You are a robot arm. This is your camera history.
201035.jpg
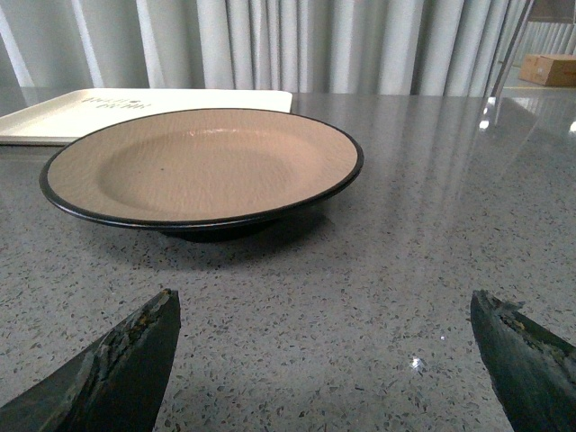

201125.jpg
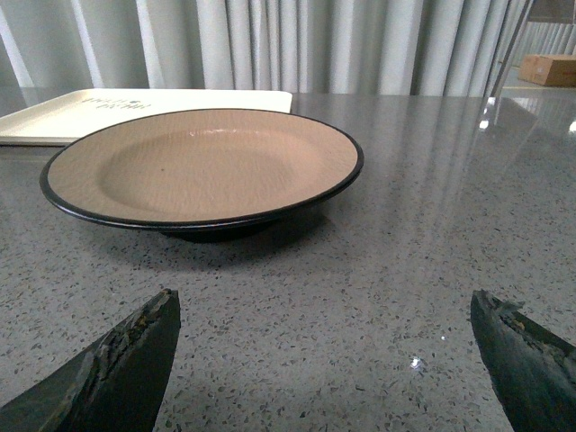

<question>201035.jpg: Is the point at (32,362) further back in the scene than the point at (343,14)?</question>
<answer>no</answer>
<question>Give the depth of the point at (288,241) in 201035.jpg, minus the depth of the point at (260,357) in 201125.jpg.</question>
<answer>8.4 centimeters</answer>
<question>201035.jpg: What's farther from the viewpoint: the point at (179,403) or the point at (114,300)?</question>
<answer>the point at (114,300)</answer>
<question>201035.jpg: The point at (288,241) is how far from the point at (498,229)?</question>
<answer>15.9 centimeters</answer>
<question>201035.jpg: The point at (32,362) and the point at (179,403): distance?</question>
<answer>7.5 centimeters</answer>
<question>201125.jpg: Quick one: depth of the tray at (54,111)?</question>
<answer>54.3 centimeters</answer>
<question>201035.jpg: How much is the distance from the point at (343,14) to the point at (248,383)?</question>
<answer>65.7 centimeters</answer>
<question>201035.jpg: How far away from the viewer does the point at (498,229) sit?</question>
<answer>26.6 centimeters</answer>
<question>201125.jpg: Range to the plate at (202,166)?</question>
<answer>31.4 centimeters</answer>
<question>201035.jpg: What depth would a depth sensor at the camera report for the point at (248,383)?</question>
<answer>15.4 centimeters</answer>
